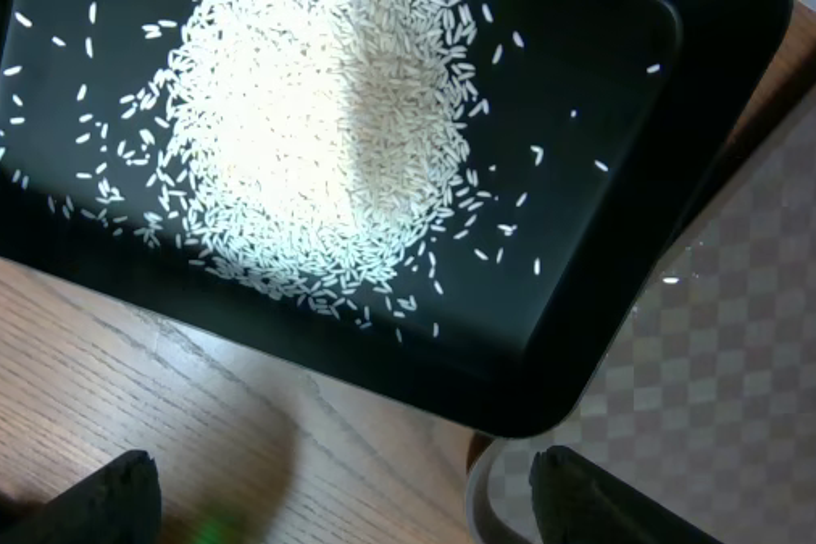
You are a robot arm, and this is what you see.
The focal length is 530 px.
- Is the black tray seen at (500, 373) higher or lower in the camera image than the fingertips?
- Higher.
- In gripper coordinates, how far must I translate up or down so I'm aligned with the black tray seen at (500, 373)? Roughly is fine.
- Down by 7 centimeters.
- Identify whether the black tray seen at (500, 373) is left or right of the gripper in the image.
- Right.
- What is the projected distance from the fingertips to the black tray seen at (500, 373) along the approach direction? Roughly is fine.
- 13 centimeters.
